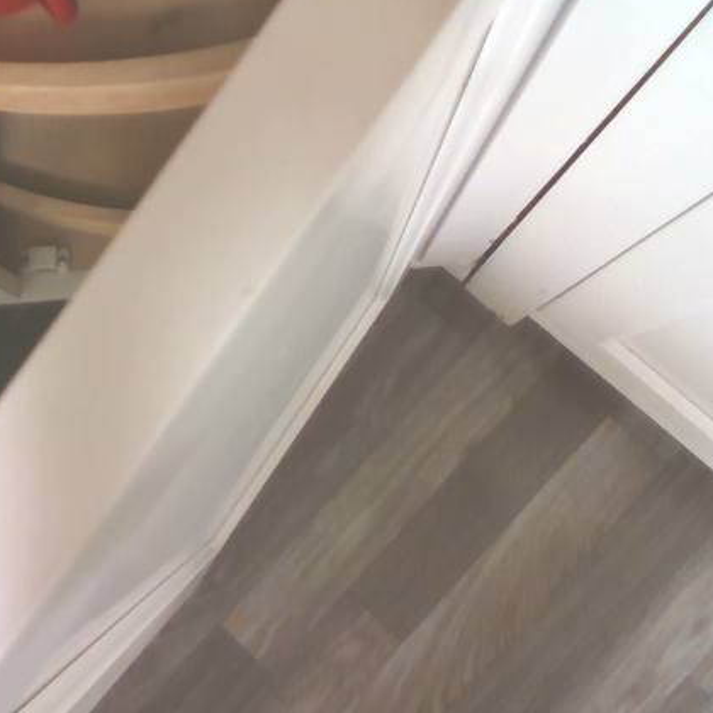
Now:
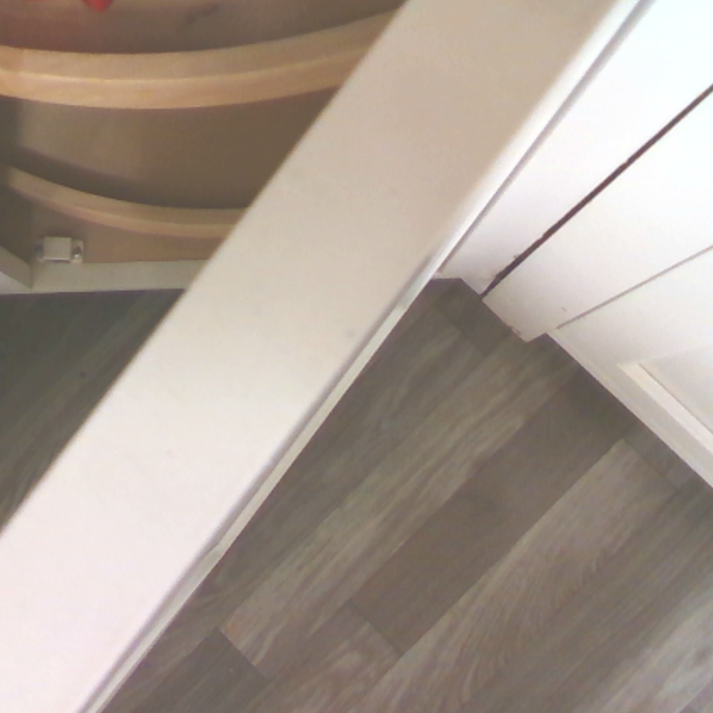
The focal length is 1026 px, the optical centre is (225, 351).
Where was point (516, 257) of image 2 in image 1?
[493, 242]
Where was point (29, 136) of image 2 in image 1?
[10, 149]
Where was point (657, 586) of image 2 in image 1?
[651, 560]
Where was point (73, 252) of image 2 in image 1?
[58, 260]
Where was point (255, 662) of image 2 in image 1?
[258, 656]
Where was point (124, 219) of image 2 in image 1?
[107, 226]
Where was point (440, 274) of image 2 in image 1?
[419, 262]
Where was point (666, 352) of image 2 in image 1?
[642, 327]
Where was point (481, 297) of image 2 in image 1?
[463, 284]
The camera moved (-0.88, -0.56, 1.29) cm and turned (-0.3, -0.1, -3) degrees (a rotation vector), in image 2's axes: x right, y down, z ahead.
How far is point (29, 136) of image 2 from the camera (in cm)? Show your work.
In image 1: (10, 149)
Lens distortion: small
Without the rotation = (10, 149) rotated by (0.3, 0.1, 3) degrees = (23, 133)
Disparity in x = 23 − 29 = -6 px, too small to triangulate
Depth by eye ≈ 81.9 cm
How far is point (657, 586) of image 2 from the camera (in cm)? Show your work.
In image 1: (651, 560)
Lens distortion: small
Without the rotation = (651, 560) rotated by (0.3, 0.1, 3) degrees = (641, 577)
Disparity in x = 641 − 657 = -16 px
Pixels from centre = 641 − 225 = 416 px
Depth = (focal length × move right − pixels from centre × move ahead) / disparity = (1026 × (-0.88) − 416 × 1.29) / (-16) = (-902.88 − 536.64) / (-16) = -1439.52 / (-16) = 90.0 cm
